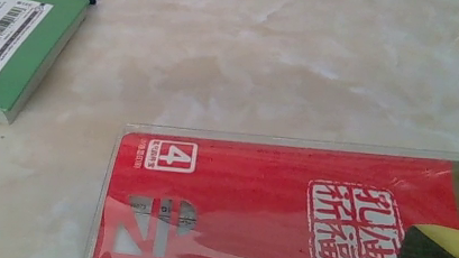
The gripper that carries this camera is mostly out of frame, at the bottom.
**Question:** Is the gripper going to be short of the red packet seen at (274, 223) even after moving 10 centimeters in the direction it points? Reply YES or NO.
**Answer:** NO

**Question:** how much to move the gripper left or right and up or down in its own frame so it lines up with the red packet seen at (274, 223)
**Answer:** right 3.6 centimeters and down 5.3 centimeters

